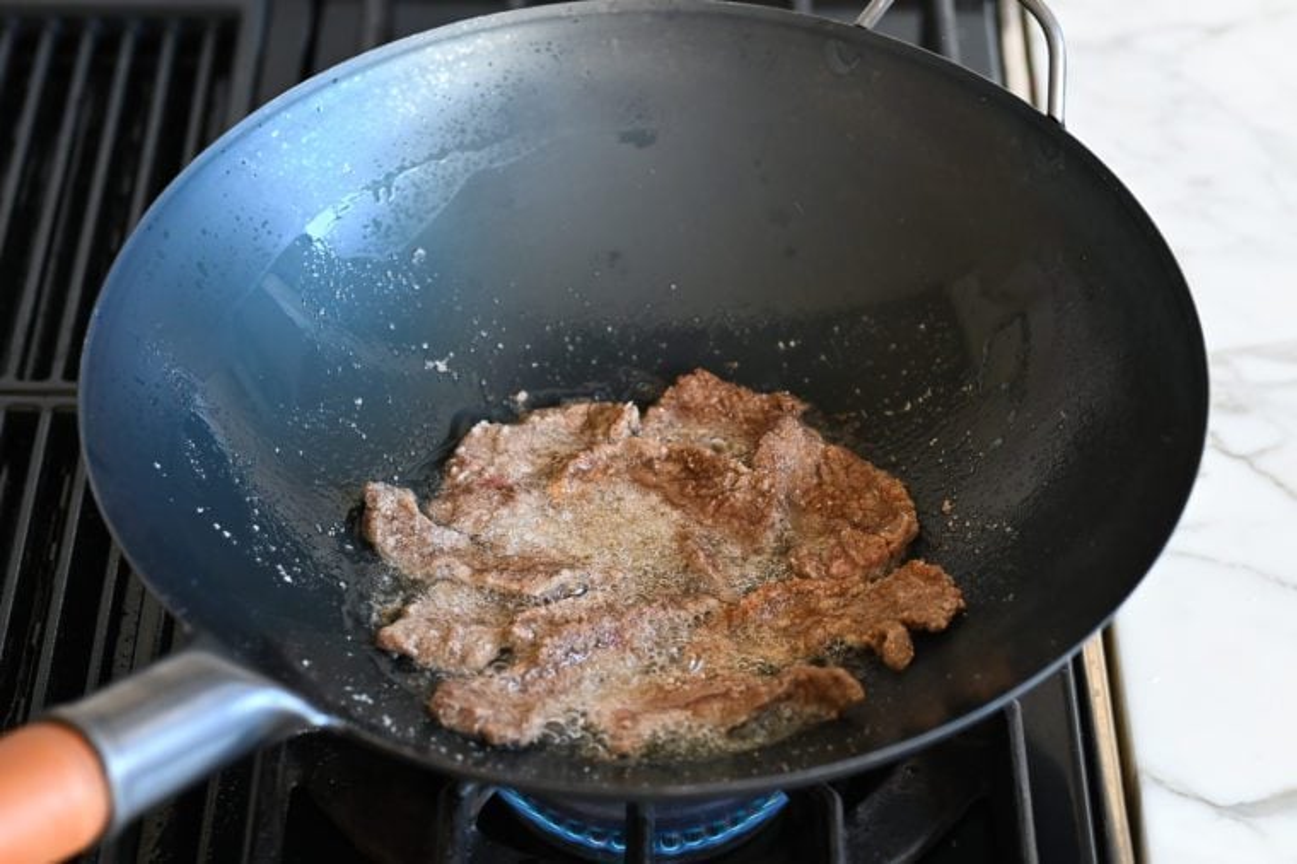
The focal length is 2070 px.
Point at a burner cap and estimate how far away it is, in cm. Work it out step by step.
Location: (669, 823)
Opposite edges: (499, 793), (768, 820)
Apparent span = sqrt((768 - 499)^2 + (820 - 793)^2) = 270 px
True span ≈ 8.6 cm
Depth = focal length * true span / apparent span = 2070 * 8.6 / 270 = 65.9 cm
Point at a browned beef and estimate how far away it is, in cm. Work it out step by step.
Location: (656, 571)
Opposite edges: (395, 566), (942, 571)
Apparent span = sqrt((942 - 395)^2 + (571 - 566)^2) = 547 px
True span ≈ 19.1 cm
Depth = focal length * true span / apparent span = 2070 * 19.1 / 547 = 72.3 cm
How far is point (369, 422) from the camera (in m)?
0.763
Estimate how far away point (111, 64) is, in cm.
91.9
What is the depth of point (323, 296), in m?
0.760
